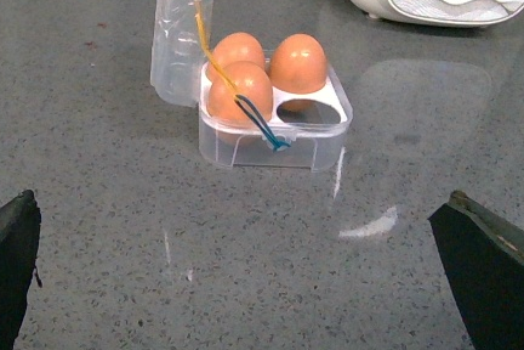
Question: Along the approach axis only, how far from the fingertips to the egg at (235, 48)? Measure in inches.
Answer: 9.4 inches

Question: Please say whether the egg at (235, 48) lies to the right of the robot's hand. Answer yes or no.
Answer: Yes

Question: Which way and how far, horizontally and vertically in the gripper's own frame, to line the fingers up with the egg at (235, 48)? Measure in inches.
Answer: Right 0.8 inches, then down 2.6 inches

